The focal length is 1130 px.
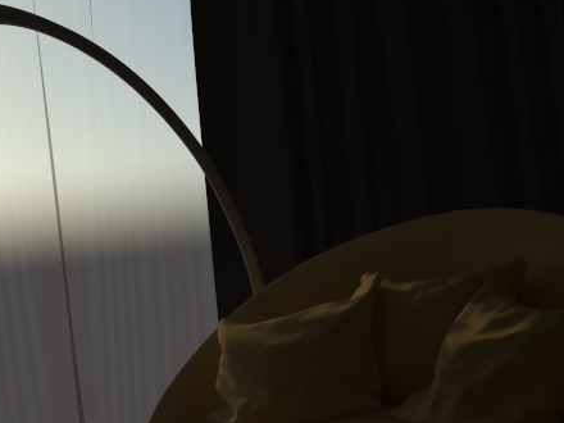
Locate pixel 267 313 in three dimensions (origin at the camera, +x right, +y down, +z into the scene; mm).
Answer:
(-48, 331, 3669)

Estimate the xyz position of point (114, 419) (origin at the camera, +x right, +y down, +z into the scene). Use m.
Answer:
(-0.72, 0.90, 4.88)

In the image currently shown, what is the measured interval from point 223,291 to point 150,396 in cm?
64

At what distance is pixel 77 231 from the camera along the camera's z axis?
16.1ft

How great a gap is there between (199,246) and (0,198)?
890 mm

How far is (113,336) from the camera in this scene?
16.1 ft

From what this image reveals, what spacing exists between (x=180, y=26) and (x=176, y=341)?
4.62ft

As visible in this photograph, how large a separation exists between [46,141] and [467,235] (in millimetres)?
2125

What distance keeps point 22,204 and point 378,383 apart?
2.24m

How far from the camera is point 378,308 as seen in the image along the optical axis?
330 cm

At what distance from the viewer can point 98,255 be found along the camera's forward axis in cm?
487

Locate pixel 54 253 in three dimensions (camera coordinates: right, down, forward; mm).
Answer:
(-973, 178, 4853)

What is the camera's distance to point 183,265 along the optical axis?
501 centimetres

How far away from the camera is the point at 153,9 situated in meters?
5.05

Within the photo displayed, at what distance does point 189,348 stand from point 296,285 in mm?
1404

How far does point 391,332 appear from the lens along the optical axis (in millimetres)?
3214

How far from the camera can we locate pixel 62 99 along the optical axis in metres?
4.90

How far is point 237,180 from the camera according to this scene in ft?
15.7
